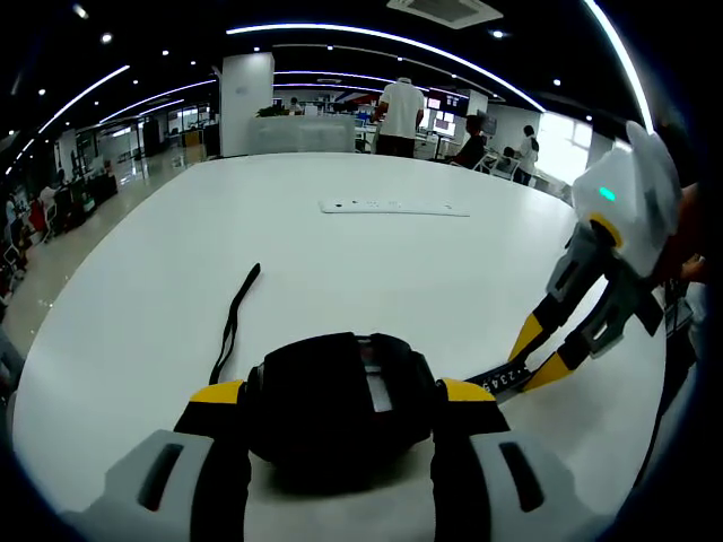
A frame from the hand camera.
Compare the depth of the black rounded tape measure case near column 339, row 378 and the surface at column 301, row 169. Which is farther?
The surface at column 301, row 169.
